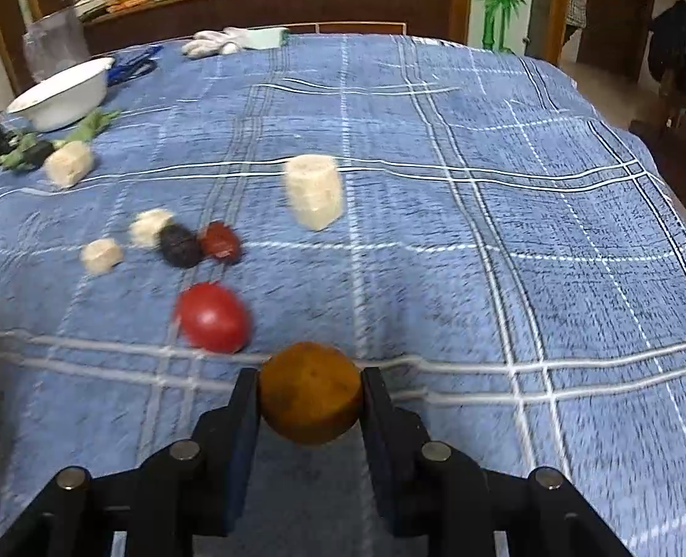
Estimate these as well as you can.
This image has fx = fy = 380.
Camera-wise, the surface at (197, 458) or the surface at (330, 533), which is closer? surface at (197, 458)
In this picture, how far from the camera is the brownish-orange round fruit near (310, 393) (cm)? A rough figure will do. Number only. 10
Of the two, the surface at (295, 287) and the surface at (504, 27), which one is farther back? surface at (504, 27)
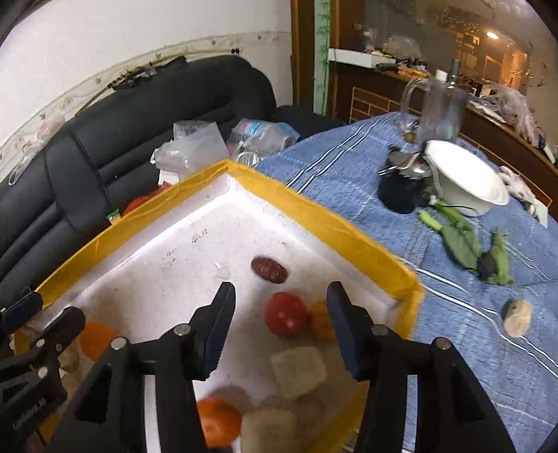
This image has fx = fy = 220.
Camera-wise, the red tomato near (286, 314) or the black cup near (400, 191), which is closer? red tomato
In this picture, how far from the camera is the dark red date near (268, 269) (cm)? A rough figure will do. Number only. 17
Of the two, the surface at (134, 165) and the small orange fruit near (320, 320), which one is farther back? surface at (134, 165)
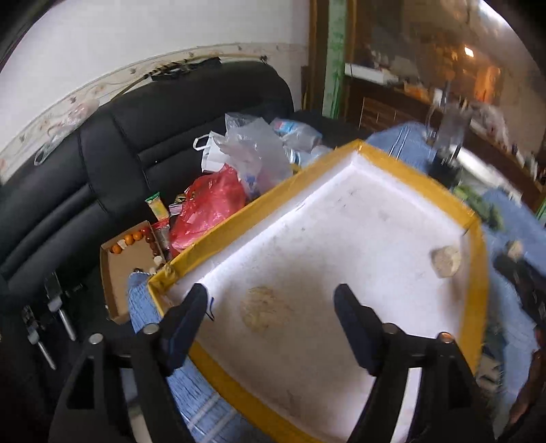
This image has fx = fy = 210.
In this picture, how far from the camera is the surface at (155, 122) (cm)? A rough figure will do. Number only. 56
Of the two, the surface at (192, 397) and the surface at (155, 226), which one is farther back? surface at (155, 226)
